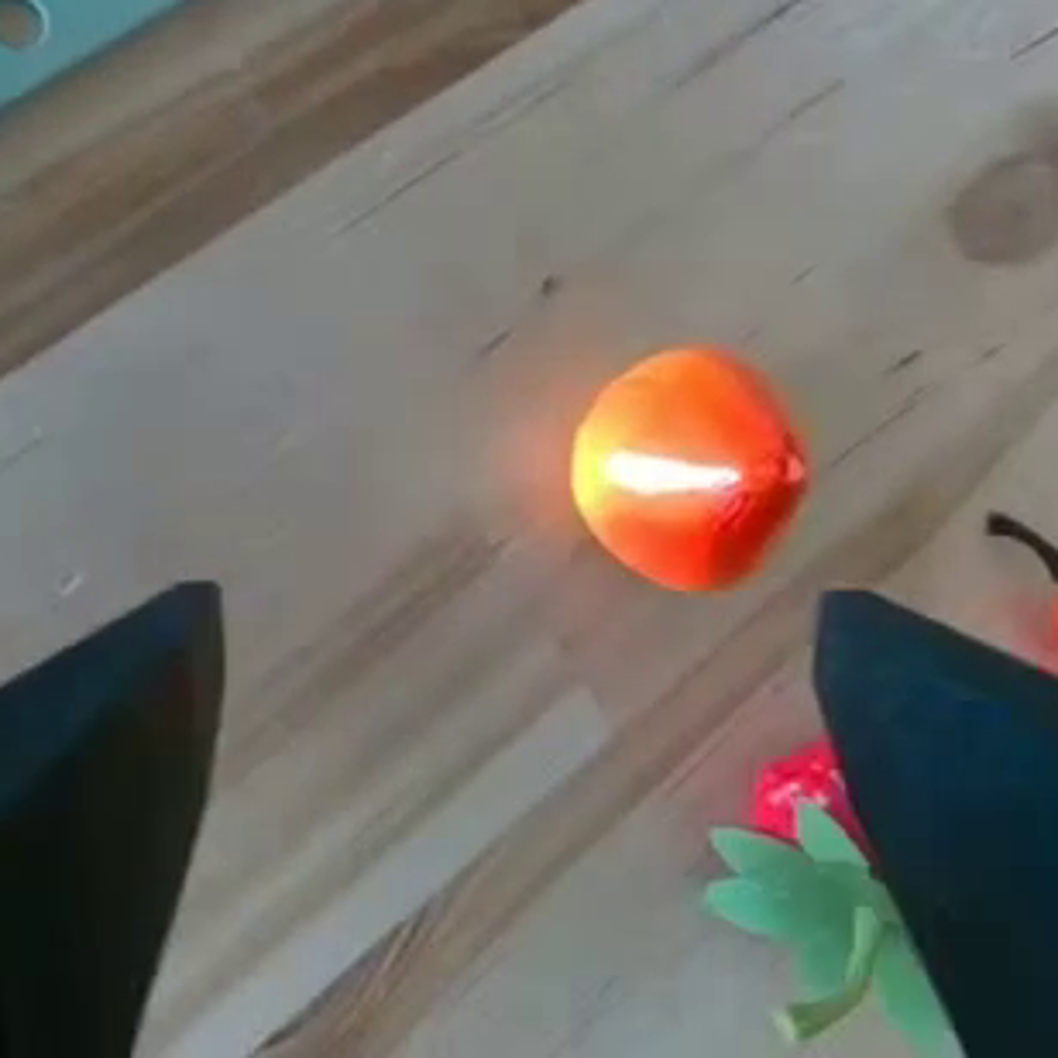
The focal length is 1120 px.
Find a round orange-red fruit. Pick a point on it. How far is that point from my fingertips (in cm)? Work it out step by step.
Where the fingertips would meet: pixel (515, 644), depth ~ 11.0 cm
Round orange-red fruit: pixel (692, 472), depth ~ 13.5 cm
Forward = object depth - fingertip depth = 13.5 - 11.0 = 2.5 cm
Right of the fingertips ~ 2.4 cm
Down from the fingertips ~ -1.6 cm
Distance = sqrt(forward**2 + right**2 + down**2) = sqrt(2.5**2 + 2.4**2 + (-1.6)**2) = 3.8 cm
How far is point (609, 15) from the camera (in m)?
0.156
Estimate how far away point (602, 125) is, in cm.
15.6
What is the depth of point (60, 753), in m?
0.069
